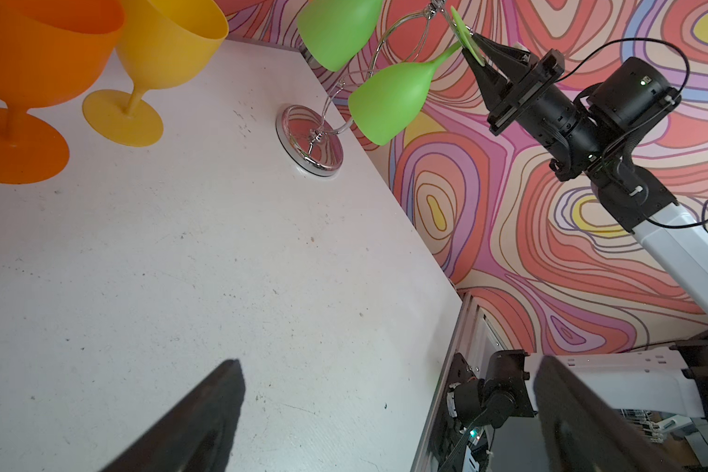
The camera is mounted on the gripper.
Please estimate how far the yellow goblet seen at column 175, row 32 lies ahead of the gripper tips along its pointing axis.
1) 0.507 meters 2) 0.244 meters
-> 2)
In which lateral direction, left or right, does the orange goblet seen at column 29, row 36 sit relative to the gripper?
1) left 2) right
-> 1)
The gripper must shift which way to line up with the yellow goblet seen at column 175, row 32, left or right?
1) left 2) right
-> 1)
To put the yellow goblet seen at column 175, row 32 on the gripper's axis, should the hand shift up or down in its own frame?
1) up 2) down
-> 1)
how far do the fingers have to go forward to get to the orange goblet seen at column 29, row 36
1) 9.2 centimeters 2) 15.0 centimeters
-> 2)
